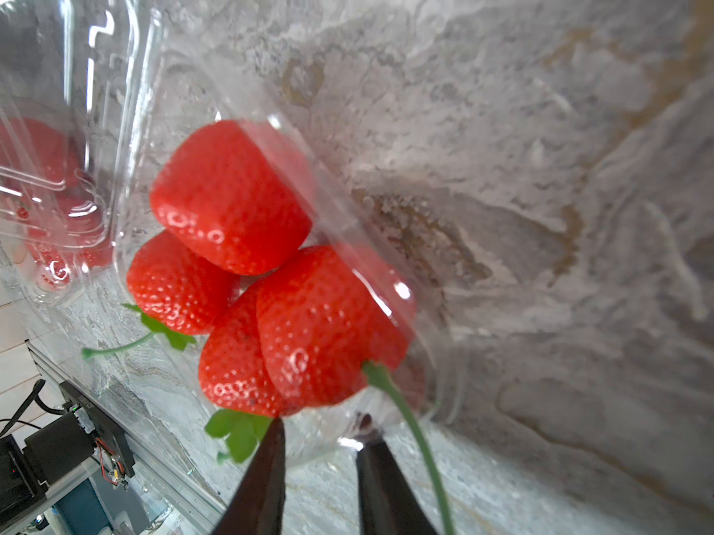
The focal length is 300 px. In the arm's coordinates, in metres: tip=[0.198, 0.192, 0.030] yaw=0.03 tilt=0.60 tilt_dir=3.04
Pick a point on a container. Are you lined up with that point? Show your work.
Container: at (197, 92)
Where the gripper would land if it went straight down: (359, 388)
Offset right in the picture ≈ -0.070 m
Offset up in the picture ≈ 0.095 m
Picture right, in the arm's axes = (cos(yaw), sin(yaw)) = (cos(0.03), sin(0.03)) = (1.000, 0.030)
Picture up, in the arm's axes = (-sin(yaw), cos(yaw)) = (-0.030, 1.000)
Move = offset right * picture right + offset up * picture up = -0.070 * (1.000, 0.030) + 0.095 * (-0.030, 1.000) = (-0.073, 0.093) m
New position = tip + move = (0.198, 0.192) + (-0.073, 0.093) = (0.125, 0.285) m
Distance to move = sqrt((-0.073)^2 + 0.093^2) = 0.118 m
Lined up (within 0.02 m)? 0.118 >= 0.02, so no
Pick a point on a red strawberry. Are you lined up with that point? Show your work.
Red strawberry: at (182, 290)
Where the gripper would land if it went straight down: (359, 388)
Offset right in the picture ≈ -0.046 m
Offset up in the picture ≈ 0.039 m
Picture right, in the arm's axes = (cos(yaw), sin(yaw)) = (cos(0.03), sin(0.03)) = (1.000, 0.030)
Picture up, in the arm's axes = (-sin(yaw), cos(yaw)) = (-0.030, 1.000)
Move = offset right * picture right + offset up * picture up = -0.046 * (1.000, 0.030) + 0.039 * (-0.030, 1.000) = (-0.047, 0.038) m
New position = tip + move = (0.198, 0.192) + (-0.047, 0.038) = (0.151, 0.230) m
Distance to move = sqrt((-0.047)^2 + 0.038^2) = 0.060 m
Lined up (within 0.02 m)? 0.060 >= 0.02, so no
